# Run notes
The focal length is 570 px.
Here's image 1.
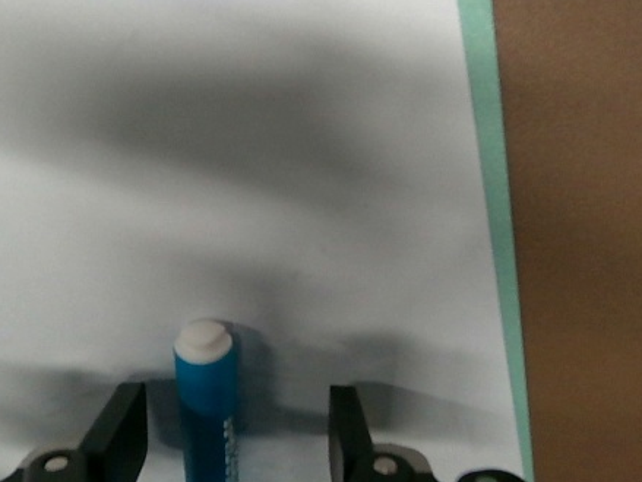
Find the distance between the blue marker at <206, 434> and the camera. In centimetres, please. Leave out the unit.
15
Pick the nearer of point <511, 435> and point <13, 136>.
point <13, 136>
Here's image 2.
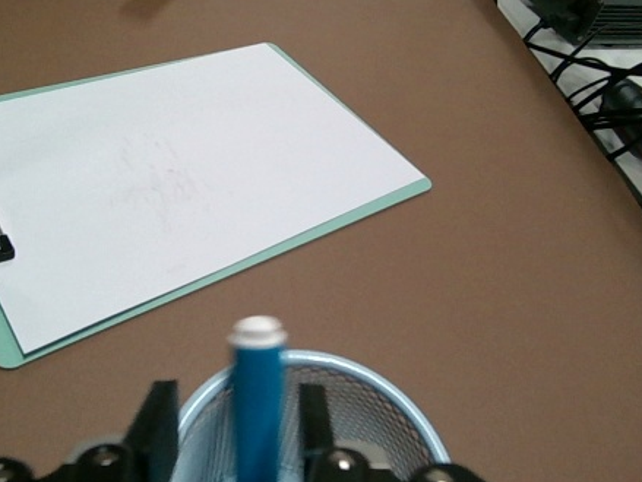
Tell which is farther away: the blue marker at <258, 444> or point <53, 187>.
point <53, 187>
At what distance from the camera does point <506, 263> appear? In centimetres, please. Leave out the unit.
39
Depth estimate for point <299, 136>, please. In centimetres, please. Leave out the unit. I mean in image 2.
44
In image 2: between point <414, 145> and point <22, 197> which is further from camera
point <414, 145>
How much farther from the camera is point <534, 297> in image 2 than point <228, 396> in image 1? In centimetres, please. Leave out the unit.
22
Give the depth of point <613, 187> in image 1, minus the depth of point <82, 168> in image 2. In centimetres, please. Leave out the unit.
-21
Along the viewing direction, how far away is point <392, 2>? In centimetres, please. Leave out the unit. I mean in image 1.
13
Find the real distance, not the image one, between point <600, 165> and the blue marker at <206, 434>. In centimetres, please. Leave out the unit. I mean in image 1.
13
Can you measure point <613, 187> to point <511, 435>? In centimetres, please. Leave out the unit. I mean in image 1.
8
